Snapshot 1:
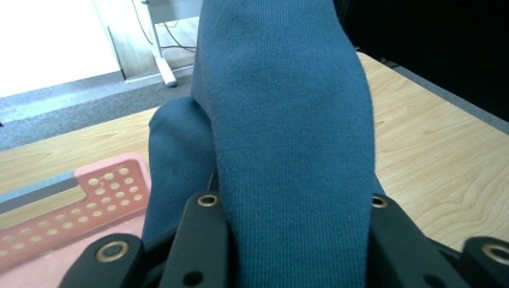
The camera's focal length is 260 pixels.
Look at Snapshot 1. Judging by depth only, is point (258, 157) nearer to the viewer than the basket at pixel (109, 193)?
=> yes
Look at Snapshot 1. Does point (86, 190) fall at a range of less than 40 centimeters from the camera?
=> yes
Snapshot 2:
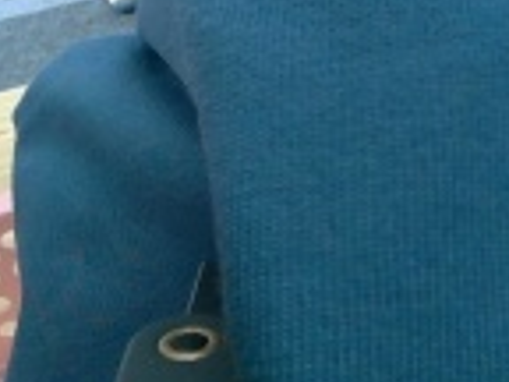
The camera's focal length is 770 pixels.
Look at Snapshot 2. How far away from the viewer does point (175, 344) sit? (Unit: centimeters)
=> 8.3 centimeters, roughly.
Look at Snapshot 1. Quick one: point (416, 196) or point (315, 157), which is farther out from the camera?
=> Point (416, 196) is farther.
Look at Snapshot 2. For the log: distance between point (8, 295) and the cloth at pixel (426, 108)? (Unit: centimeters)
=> ~28.2 centimeters
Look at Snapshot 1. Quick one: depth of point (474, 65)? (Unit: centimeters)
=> 94.6 centimeters or so.
